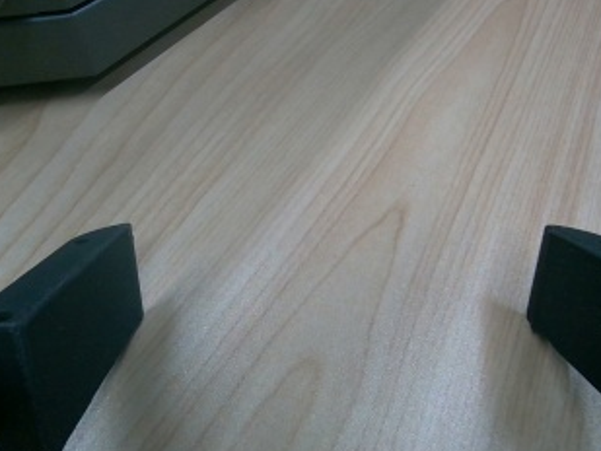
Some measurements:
What's the depth to the surface at (391, 442)? Maybe 91 millimetres.
Any idea how far the surface at (298, 193) is from the surface at (222, 222)? It comes to 26 millimetres.
Depth to the surface at (401, 242), please. Around 123 millimetres.
What's the z-distance of the surface at (6, 207) from the camera? 136 millimetres.
depth check: the surface at (117, 339) vs the surface at (222, 222), which is farther I'd go with the surface at (222, 222).
